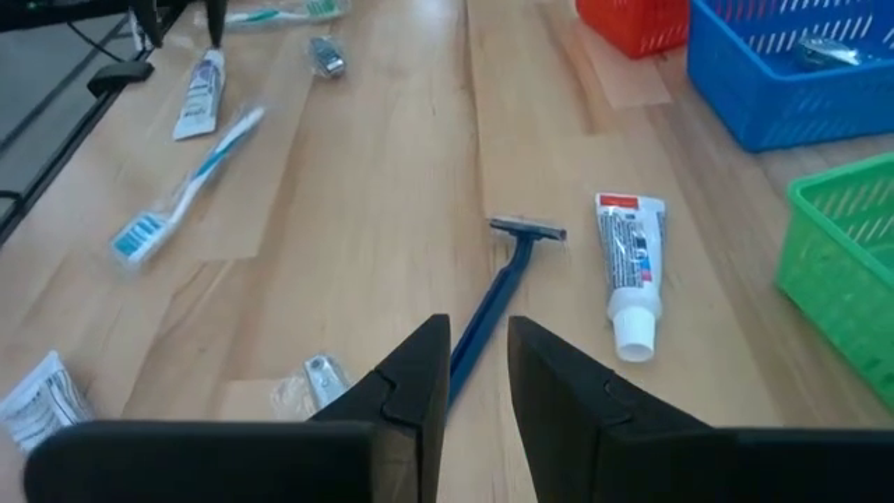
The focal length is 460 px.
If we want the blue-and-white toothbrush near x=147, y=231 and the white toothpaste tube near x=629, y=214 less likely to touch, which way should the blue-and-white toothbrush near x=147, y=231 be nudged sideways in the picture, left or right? left
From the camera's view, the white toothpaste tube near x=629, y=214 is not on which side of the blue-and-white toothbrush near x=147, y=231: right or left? left
